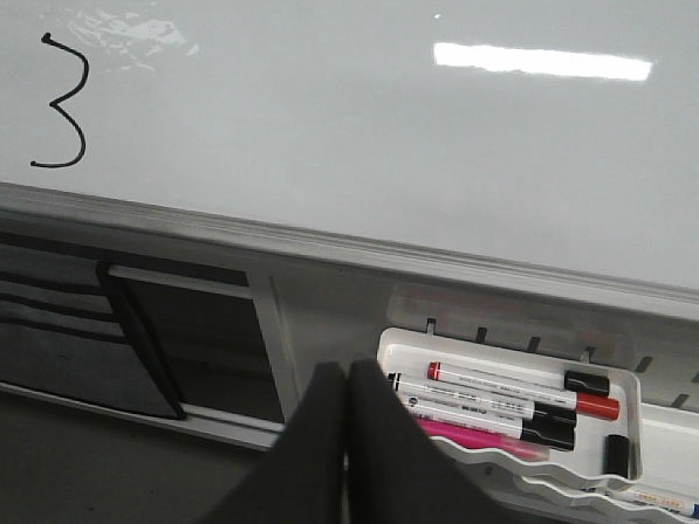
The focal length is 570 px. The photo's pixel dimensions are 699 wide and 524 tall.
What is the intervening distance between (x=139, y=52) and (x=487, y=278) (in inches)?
9.98

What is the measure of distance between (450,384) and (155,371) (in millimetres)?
337

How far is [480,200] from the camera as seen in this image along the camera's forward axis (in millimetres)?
331

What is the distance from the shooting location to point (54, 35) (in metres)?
0.362

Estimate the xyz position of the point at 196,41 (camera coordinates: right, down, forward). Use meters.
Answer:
(-0.092, -0.133, 0.343)

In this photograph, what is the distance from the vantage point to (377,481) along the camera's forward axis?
7.4 centimetres

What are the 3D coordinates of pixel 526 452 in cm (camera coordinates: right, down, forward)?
(12.8, 13.7, 42.2)

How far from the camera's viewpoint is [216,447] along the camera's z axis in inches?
45.25

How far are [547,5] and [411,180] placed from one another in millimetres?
115

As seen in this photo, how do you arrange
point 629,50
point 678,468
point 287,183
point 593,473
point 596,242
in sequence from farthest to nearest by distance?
point 678,468 > point 593,473 > point 287,183 > point 596,242 > point 629,50

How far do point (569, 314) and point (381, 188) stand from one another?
140mm

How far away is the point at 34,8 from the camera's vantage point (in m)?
0.360

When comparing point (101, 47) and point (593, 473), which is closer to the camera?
point (101, 47)

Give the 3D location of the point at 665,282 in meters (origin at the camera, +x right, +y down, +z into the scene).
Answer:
(0.176, 0.011, 0.322)

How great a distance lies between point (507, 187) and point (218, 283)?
264mm

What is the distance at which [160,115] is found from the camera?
0.361 m

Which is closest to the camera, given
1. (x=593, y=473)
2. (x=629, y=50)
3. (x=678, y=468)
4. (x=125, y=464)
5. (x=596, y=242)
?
(x=629, y=50)

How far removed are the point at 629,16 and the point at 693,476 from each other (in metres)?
0.351

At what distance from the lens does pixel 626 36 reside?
29.3cm

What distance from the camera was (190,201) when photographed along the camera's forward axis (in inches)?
14.72

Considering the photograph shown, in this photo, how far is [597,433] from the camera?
0.431 m

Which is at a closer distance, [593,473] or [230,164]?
[230,164]
